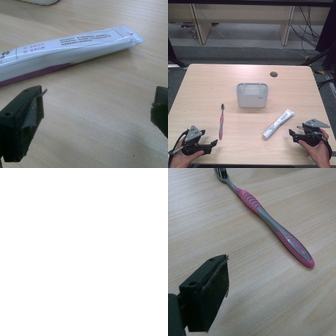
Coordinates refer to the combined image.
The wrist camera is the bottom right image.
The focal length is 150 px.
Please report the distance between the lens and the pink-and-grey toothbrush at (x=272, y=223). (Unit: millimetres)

151

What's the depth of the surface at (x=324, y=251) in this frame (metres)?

0.141

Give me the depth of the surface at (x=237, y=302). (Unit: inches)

4.6

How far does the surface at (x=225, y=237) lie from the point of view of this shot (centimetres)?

15.0

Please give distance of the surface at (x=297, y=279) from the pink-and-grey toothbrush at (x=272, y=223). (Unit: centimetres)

6.1

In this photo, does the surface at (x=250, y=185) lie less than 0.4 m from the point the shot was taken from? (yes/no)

Yes

